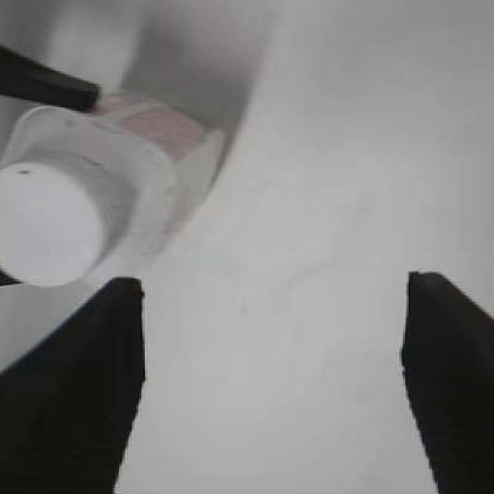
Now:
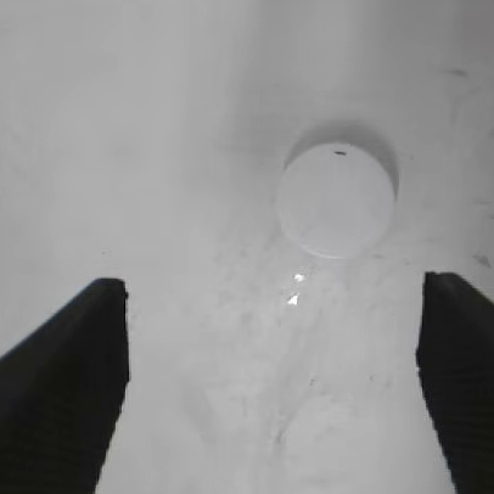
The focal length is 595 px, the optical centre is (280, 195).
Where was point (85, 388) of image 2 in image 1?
on the gripper
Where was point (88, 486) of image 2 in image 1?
on the gripper
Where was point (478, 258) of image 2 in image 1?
out of view
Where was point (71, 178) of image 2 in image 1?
[453, 166]
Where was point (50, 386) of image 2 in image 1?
on the gripper
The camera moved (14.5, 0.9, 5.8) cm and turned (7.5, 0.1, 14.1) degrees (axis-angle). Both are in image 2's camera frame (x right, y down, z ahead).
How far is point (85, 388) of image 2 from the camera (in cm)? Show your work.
In image 1: it moves with the camera, so can't triangulate
Estimated depth ~ 9.8 cm
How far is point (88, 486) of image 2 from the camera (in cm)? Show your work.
In image 1: it moves with the camera, so can't triangulate
Estimated depth ~ 10.0 cm
